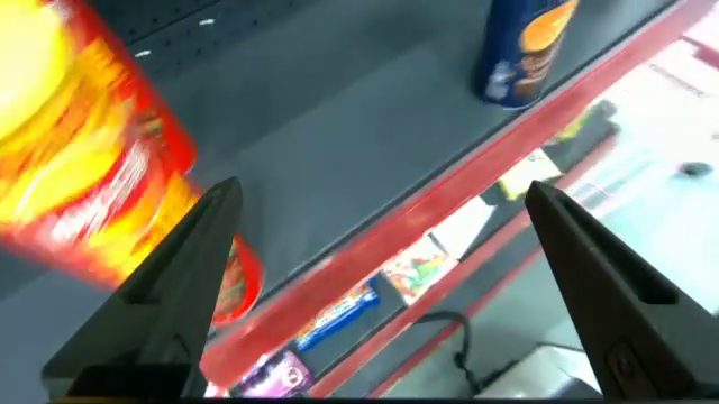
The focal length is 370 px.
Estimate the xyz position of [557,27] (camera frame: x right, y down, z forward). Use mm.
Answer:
(146, -133, 271)

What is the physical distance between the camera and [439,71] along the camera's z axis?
1.245 feet

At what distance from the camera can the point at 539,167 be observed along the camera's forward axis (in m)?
0.770

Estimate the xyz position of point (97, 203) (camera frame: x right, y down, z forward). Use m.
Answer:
(-0.096, -0.001, 0.134)

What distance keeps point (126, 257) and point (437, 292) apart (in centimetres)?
59.7

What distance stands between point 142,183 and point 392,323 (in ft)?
1.873

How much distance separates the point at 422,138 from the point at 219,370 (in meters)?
0.251

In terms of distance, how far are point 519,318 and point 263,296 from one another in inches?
42.43

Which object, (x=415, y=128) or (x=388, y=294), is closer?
(x=415, y=128)

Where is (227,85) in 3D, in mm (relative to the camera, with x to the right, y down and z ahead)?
(-143, -132, 400)

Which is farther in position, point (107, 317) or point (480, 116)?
point (480, 116)

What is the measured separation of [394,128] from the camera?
346 mm

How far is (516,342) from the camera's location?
1.118 meters

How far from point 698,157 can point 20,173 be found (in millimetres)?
1831

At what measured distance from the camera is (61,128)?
0.380 ft

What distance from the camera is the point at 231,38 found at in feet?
1.392

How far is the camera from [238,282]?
9.48 inches

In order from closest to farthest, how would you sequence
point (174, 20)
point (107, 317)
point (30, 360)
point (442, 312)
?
point (107, 317) → point (30, 360) → point (174, 20) → point (442, 312)

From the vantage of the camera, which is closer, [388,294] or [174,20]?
[174,20]

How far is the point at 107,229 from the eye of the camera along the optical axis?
14.3 cm

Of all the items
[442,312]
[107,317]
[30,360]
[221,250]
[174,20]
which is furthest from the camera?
[442,312]

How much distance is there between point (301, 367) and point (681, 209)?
140.6cm

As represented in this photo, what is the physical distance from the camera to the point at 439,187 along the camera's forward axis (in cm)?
31.2
